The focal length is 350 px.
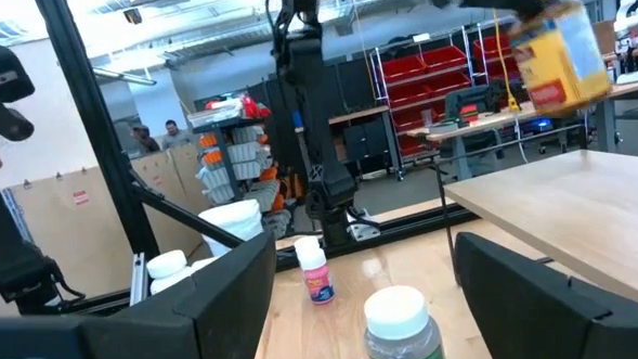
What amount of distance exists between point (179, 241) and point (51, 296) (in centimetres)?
265.7

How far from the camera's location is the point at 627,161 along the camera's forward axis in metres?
0.369

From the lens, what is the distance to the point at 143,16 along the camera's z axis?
13.629ft

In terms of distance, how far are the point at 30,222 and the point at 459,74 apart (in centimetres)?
448.1

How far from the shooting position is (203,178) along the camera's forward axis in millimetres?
2695

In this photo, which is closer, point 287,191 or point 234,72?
point 287,191

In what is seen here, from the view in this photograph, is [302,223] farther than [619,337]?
Yes

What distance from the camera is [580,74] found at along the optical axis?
34.5 cm

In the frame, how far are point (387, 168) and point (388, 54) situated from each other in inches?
58.31

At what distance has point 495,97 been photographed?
2679 mm

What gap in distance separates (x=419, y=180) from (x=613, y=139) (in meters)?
1.727

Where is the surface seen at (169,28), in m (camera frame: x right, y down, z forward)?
(-1.780, -1.794, 4.236)

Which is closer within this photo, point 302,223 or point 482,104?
point 482,104

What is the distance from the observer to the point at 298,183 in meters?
4.312

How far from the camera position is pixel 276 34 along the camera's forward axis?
0.599 m

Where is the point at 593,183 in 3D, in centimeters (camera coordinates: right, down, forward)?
(27.2, 0.4, 33.5)

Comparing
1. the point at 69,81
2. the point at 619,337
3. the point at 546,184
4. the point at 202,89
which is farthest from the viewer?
the point at 202,89

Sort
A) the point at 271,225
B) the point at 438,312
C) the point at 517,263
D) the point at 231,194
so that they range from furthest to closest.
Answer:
the point at 271,225, the point at 231,194, the point at 438,312, the point at 517,263

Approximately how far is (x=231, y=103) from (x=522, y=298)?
9.428ft

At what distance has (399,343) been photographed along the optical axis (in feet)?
0.858

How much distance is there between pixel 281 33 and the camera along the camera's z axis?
0.592m

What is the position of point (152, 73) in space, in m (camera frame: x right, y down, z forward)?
(-2.112, -1.344, 4.506)

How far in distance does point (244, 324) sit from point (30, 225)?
7.893ft
